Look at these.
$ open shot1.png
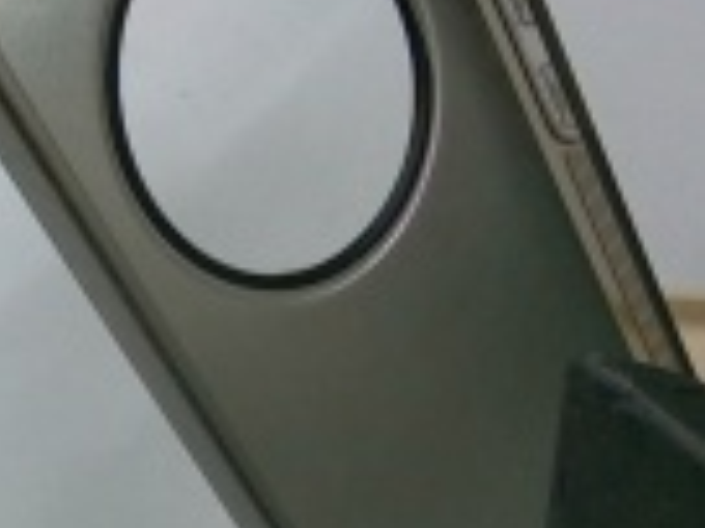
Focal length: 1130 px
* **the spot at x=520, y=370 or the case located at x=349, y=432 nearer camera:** case located at x=349, y=432
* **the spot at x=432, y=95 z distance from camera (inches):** 6.8
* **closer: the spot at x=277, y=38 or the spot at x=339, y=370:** spot at x=339, y=370
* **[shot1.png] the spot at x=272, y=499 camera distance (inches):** 5.9
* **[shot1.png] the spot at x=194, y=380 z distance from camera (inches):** 5.6
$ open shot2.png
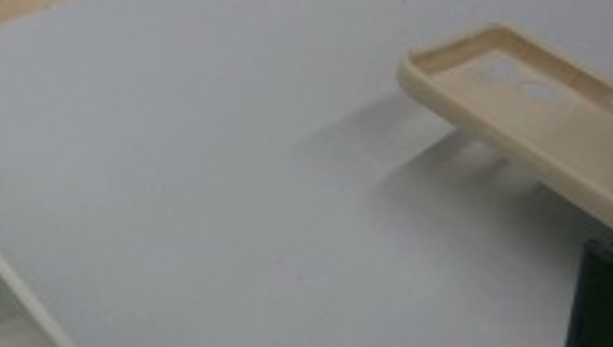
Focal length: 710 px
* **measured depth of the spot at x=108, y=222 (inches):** 11.2
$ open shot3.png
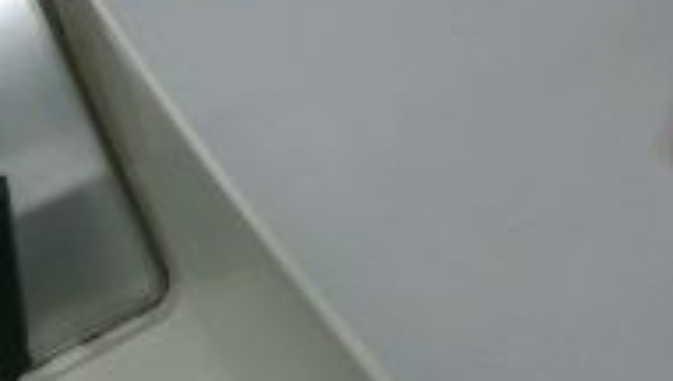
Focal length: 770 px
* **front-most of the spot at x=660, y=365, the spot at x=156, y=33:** spot at x=660, y=365
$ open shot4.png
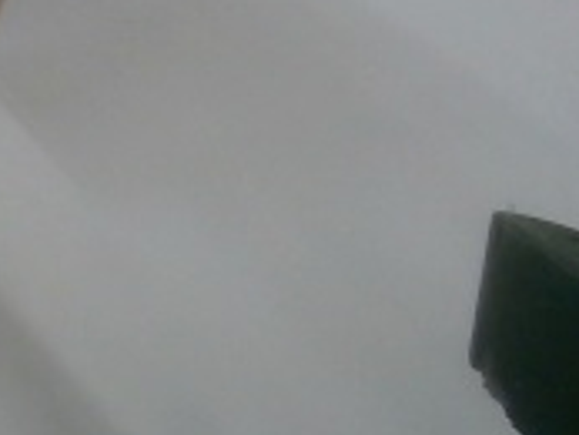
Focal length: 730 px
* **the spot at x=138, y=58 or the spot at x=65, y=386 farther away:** spot at x=138, y=58
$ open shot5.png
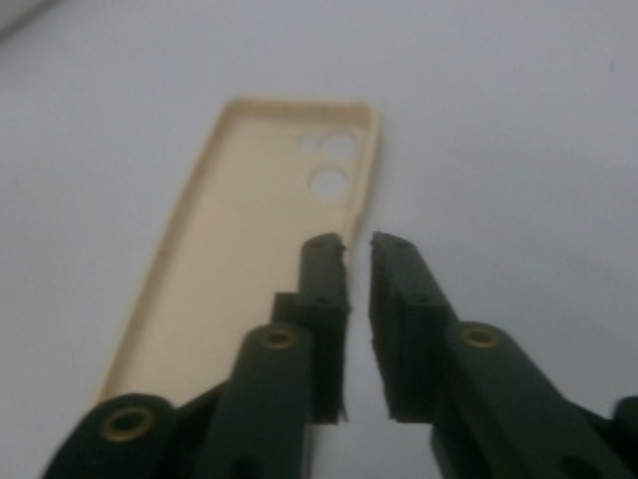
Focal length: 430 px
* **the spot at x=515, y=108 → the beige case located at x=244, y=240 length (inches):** 5.4
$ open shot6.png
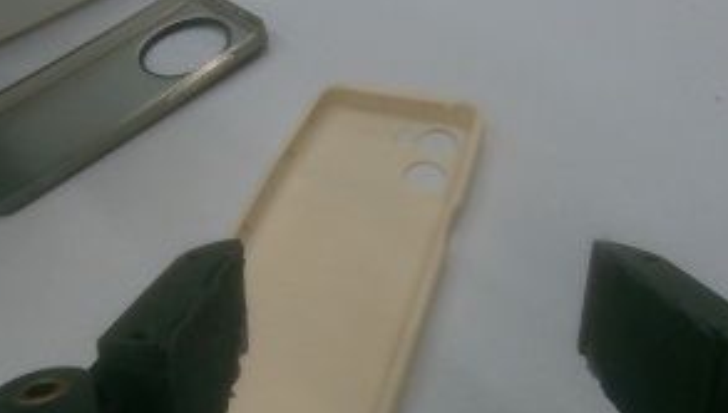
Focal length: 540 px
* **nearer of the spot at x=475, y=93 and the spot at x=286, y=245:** spot at x=286, y=245
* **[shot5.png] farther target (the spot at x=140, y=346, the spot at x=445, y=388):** spot at x=140, y=346
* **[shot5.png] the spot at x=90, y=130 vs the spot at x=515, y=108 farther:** spot at x=90, y=130
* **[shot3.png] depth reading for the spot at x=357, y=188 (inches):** 11.8
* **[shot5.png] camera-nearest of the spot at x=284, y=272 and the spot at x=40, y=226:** spot at x=284, y=272
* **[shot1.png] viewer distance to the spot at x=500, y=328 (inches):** 7.1
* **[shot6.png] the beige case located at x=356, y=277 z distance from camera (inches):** 8.1
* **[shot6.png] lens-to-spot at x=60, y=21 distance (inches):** 13.6
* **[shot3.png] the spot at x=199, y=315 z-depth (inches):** 9.8
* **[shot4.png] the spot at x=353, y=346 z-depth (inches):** 8.8
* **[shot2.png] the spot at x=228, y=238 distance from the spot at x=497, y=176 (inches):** 5.0
